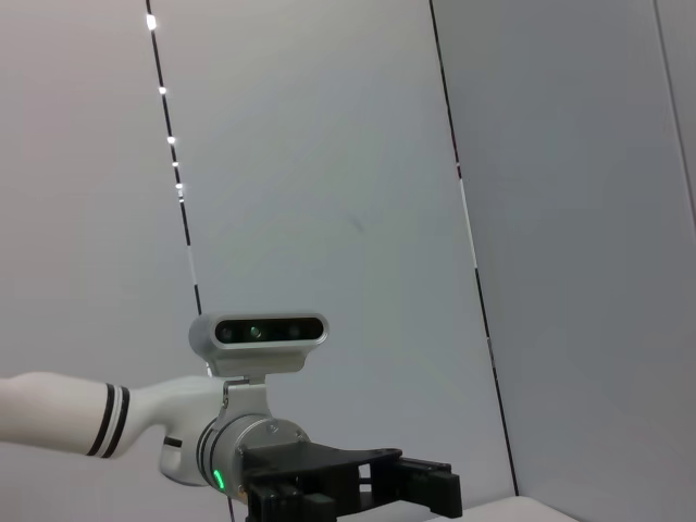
[INFO] farther from camera (the surface at (426, 24) vs the surface at (661, 464)): the surface at (426, 24)
[INFO] distance from camera to the surface at (199, 185): 90 centimeters
[INFO] 3D dist the surface at (589, 81) to the surface at (344, 59): 38 centimeters
[INFO] real distance the surface at (24, 219) to the surface at (426, 24): 62 centimeters
